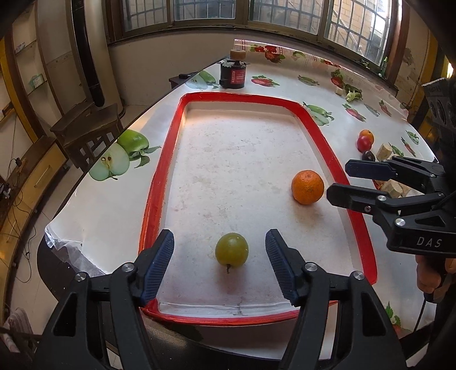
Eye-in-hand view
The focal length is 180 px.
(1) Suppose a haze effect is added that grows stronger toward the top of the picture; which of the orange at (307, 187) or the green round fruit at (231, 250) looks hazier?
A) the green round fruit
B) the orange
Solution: B
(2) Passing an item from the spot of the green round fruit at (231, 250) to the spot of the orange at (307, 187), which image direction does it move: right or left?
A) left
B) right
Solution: B
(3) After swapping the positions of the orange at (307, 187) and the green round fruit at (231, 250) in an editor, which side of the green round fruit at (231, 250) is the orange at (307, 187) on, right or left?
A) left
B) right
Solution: A
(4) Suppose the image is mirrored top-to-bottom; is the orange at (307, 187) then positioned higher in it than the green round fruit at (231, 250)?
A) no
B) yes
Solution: A
